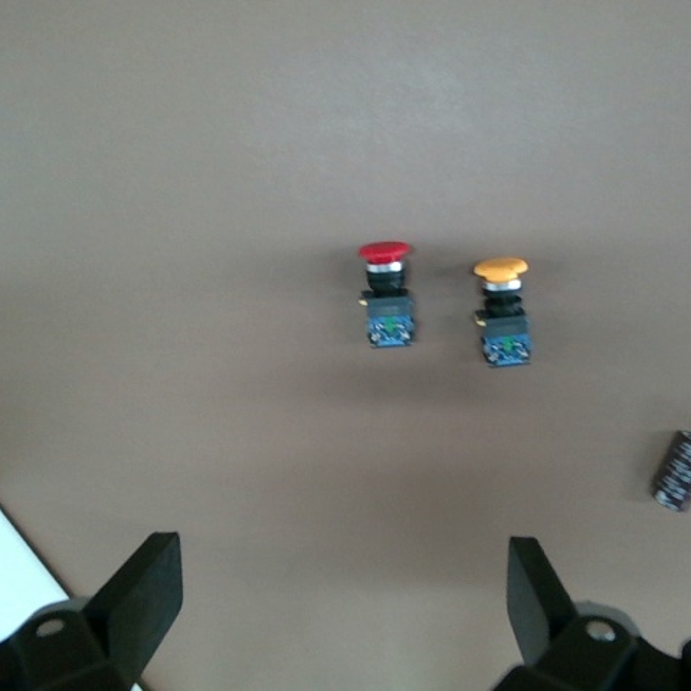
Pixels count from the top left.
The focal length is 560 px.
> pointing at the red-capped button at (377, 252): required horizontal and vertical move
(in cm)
0.7 to the right; 10.0 up
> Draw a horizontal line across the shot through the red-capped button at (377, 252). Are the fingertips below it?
yes
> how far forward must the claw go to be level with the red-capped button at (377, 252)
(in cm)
26.4
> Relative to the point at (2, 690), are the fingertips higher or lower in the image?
higher
